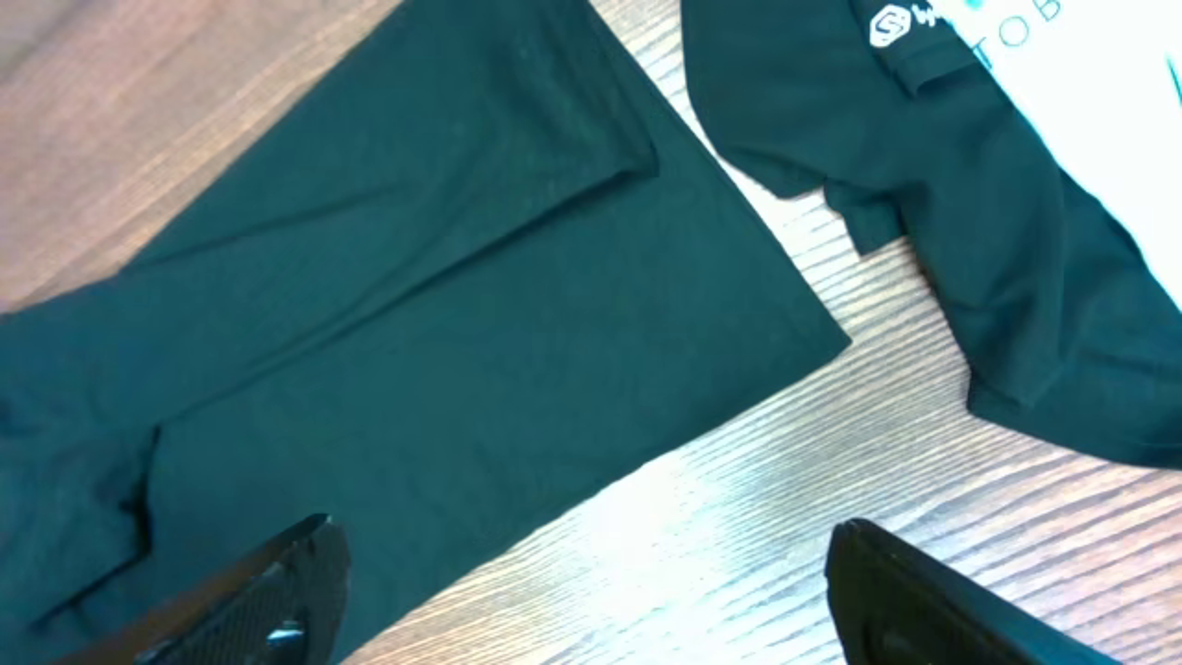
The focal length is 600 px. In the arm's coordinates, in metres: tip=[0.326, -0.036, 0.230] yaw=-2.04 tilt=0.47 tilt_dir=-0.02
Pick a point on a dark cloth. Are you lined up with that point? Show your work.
Dark cloth: at (473, 294)
Where the gripper would land: (681, 391)
Error right in the picture ≈ -0.124 m
Error up in the picture ≈ 0.054 m
Picture right, in the arm's axes = (cos(yaw), sin(yaw)) = (cos(-2.04), sin(-2.04)) = (-0.452, -0.892)
Picture up, in the arm's axes = (-sin(yaw), cos(yaw)) = (0.892, -0.452)
Move = error right × picture right + error up × picture up = -0.124 × (-0.452, -0.892) + 0.054 × (0.892, -0.452) = (0.104, 0.086) m
New position = tip + move = (0.326, -0.036) + (0.104, 0.086) = (0.430, 0.050) m
Distance to move = √(0.104² + 0.086²) = 0.135 m
Lined up (within 0.02 m)? 0.135 ≥ 0.02, so no
